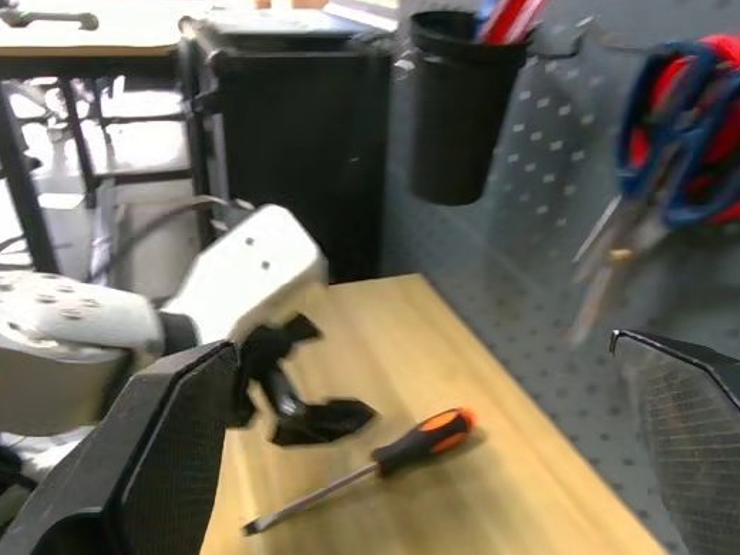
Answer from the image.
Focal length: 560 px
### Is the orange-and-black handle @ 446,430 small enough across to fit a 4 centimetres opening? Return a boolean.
True

